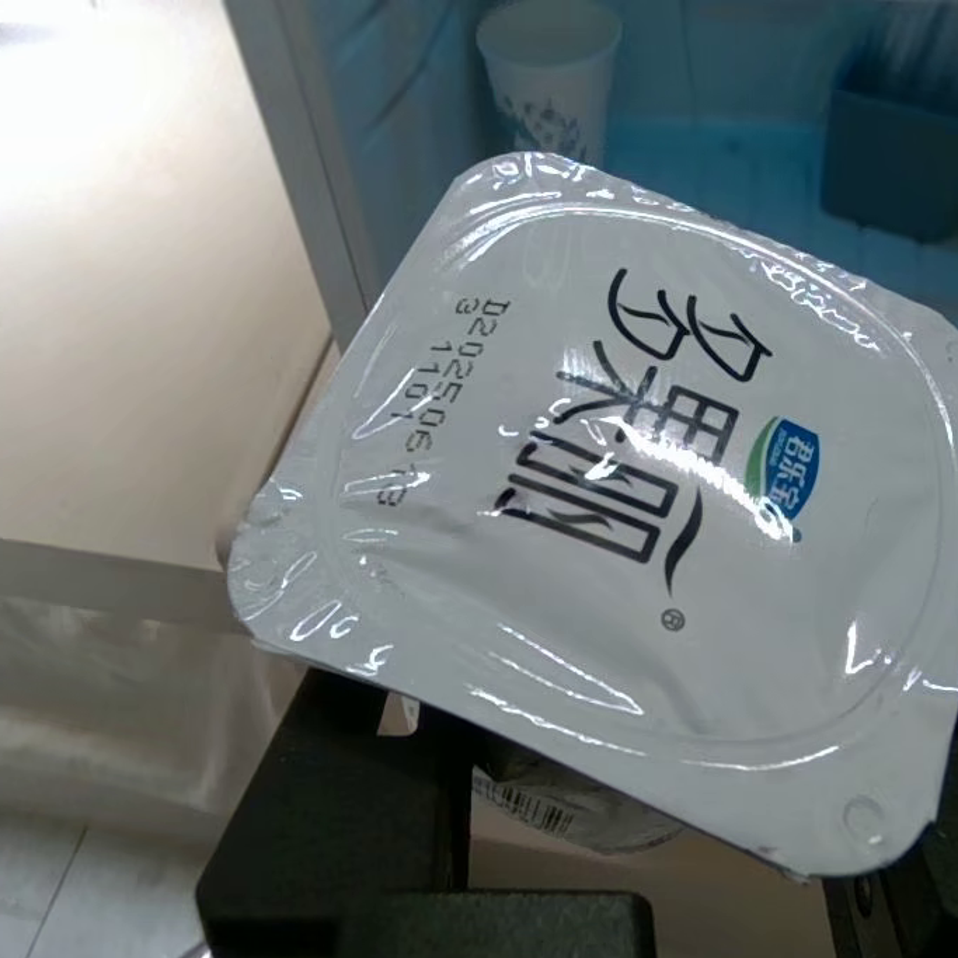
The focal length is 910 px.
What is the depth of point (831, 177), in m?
0.49
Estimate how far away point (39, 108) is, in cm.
73.3
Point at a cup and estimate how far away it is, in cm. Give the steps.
Location: (550, 39)
Endpoints: (487, 65), (610, 84)
Apparent size = sqrt((610 - 487)**2 + (84 - 65)**2) = 124 px
Actual size ~ 6.4 cm
Depth = focal length * actual size / apparent size = 910 * 6.4 / 124 = 47.0 cm
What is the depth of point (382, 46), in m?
0.39
